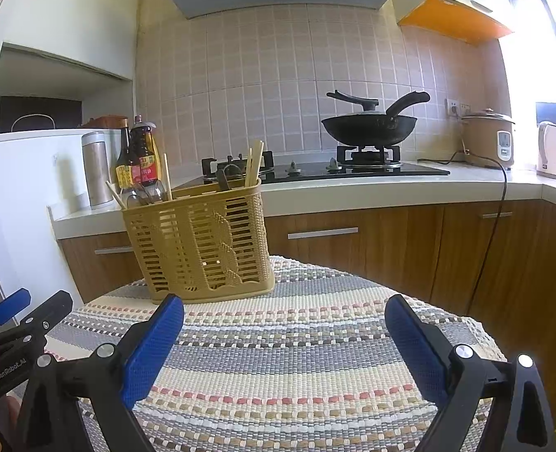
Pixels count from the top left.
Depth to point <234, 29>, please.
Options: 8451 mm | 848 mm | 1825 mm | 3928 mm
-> 848 mm
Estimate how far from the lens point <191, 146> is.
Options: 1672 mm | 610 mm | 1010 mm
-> 1010 mm
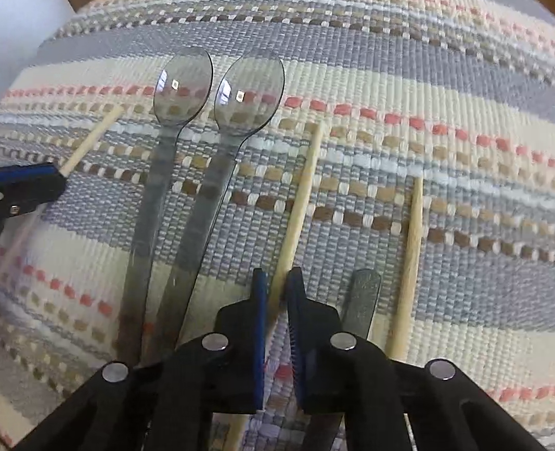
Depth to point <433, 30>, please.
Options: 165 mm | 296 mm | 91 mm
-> 165 mm
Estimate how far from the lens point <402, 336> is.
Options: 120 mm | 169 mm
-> 120 mm
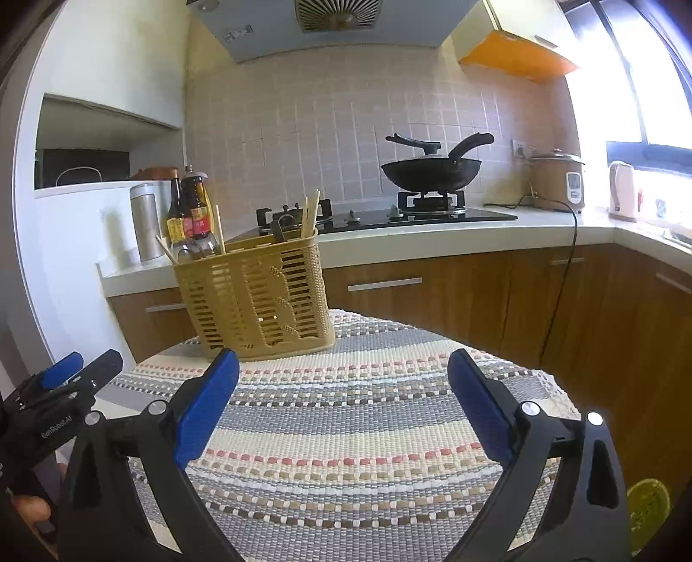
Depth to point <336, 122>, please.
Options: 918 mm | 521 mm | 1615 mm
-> 918 mm
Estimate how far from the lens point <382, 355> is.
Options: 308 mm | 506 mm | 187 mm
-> 308 mm
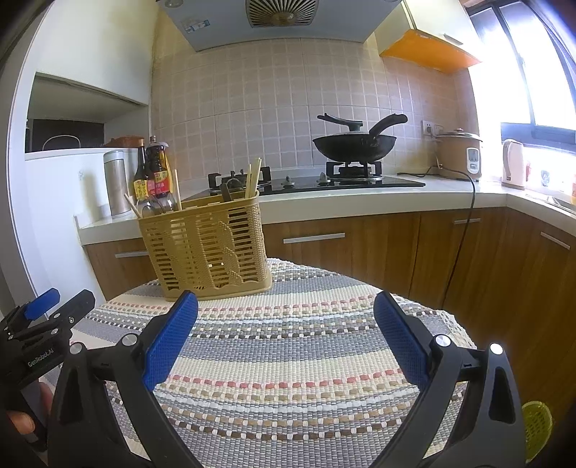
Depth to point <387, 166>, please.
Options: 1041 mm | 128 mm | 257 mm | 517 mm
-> 1041 mm
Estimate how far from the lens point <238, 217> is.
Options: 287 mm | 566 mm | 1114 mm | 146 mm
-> 287 mm
